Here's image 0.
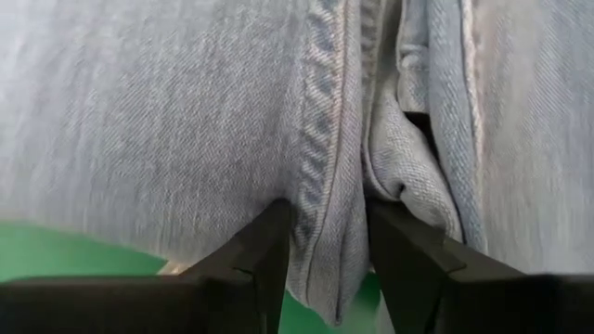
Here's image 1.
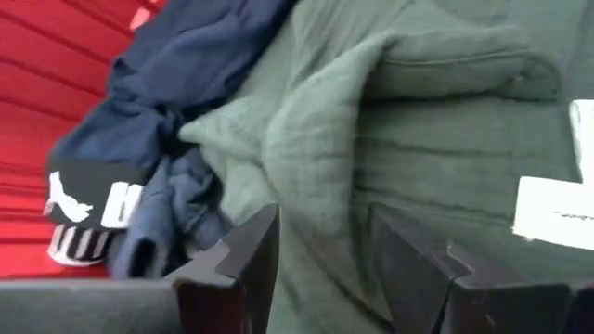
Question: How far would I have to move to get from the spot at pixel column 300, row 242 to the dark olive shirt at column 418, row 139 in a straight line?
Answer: 61 mm

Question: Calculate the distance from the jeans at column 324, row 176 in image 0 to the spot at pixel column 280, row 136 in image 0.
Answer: 21 mm

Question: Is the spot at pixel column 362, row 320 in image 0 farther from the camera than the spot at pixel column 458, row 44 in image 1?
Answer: Yes

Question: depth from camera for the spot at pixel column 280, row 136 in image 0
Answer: 103 mm

